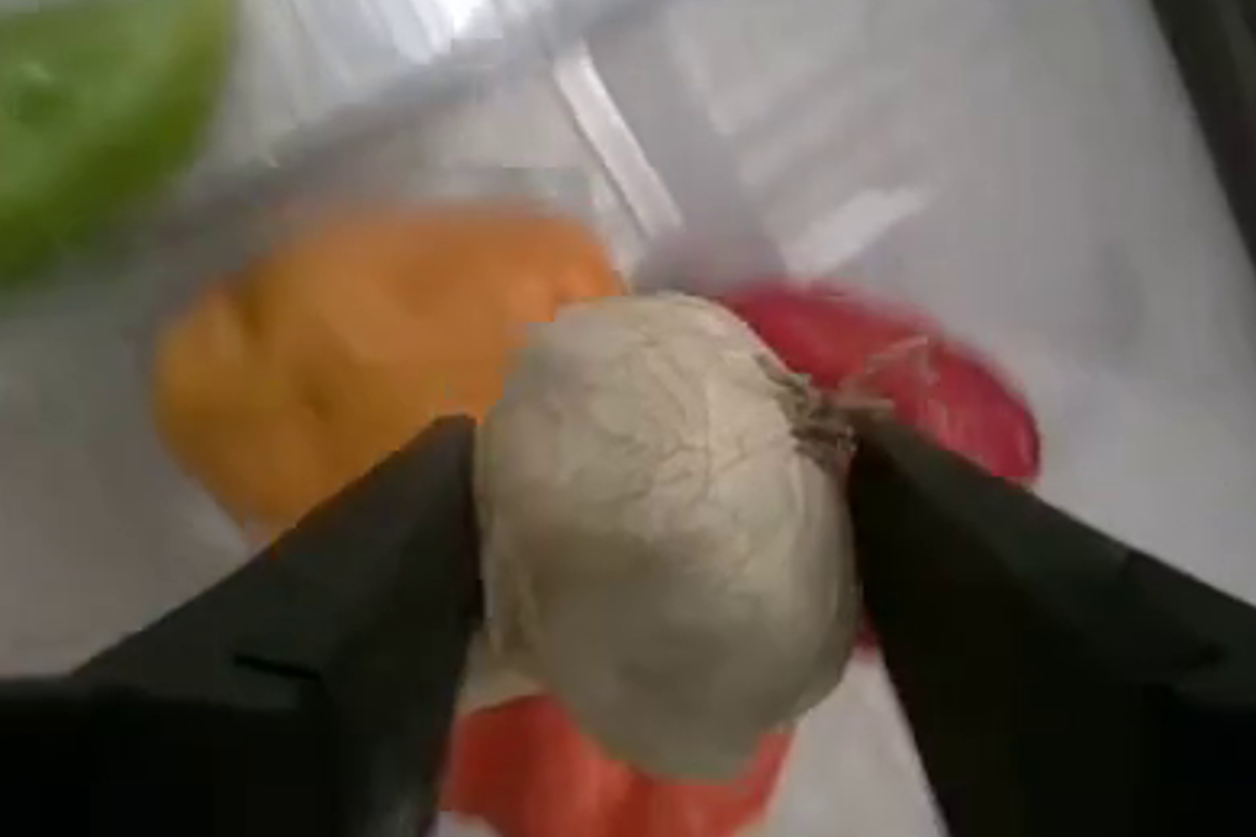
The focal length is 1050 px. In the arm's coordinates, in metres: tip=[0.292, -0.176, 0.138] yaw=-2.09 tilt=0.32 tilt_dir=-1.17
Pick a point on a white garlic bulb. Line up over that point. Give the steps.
White garlic bulb: at (658, 523)
Where the gripper would land: (662, 470)
Offset right in the image ≈ -0.006 m
Offset up in the image ≈ 0.001 m
Image right, in the arm's axes = (cos(yaw), sin(yaw)) = (cos(-2.09), sin(-2.09)) = (-0.496, -0.868)
Image up, in the arm's axes = (-sin(yaw), cos(yaw)) = (0.868, -0.496)
Move = offset right × image right + offset up × image up = -0.006 × (-0.496, -0.868) + 0.001 × (0.868, -0.496) = (0.004, 0.005) m
Target = tip + move = (0.292, -0.176) + (0.004, 0.005) = (0.296, -0.171) m
Length of the move = √(0.004² + 0.005²) = 0.006 m
Lined up before moving (within 0.02 m)? 0.006 < 0.02, so yes
